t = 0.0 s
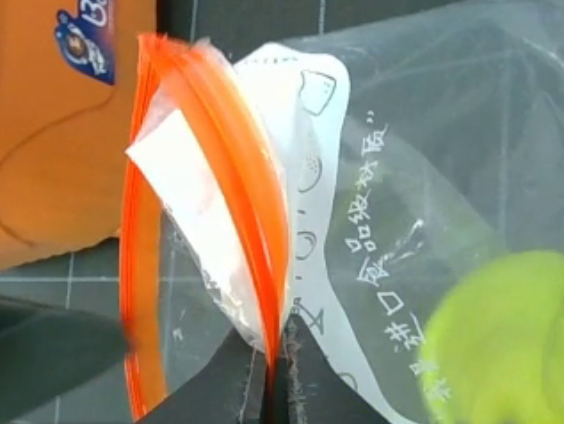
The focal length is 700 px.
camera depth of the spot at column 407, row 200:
0.368 m
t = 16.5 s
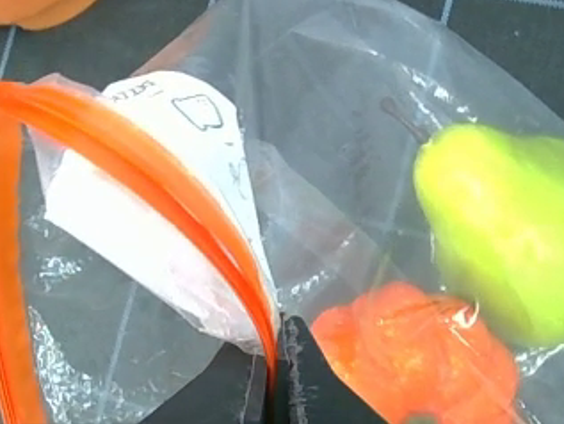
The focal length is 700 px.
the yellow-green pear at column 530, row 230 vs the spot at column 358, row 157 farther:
the spot at column 358, row 157
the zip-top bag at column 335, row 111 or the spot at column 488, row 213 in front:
the spot at column 488, row 213
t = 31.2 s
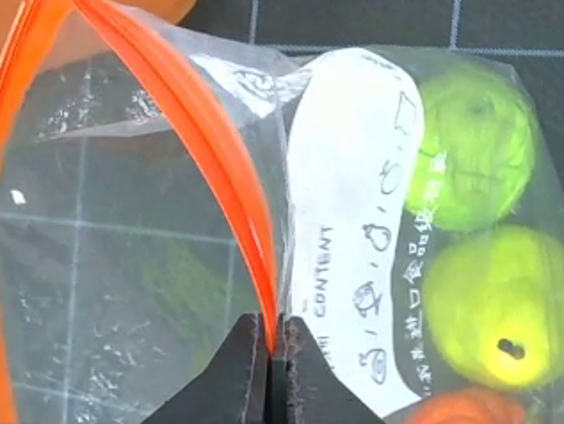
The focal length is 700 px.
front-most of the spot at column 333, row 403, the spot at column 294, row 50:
the spot at column 333, row 403
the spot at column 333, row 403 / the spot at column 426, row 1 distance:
0.301 m
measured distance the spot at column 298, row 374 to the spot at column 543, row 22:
0.288 m
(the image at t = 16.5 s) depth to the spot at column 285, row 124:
0.354 m
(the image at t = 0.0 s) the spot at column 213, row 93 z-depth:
0.131 m
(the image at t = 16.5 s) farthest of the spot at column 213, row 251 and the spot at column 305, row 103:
the spot at column 305, row 103
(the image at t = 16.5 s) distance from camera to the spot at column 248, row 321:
0.128 m
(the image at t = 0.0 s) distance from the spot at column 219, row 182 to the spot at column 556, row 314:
0.242 m
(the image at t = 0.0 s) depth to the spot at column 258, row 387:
0.105 m
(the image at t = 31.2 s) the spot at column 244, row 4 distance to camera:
0.391 m
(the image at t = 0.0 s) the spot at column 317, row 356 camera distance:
0.117 m
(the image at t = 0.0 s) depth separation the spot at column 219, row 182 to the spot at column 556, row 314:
0.192 m
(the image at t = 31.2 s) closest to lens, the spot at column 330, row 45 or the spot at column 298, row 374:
the spot at column 298, row 374
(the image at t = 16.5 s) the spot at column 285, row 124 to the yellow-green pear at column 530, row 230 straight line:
0.142 m
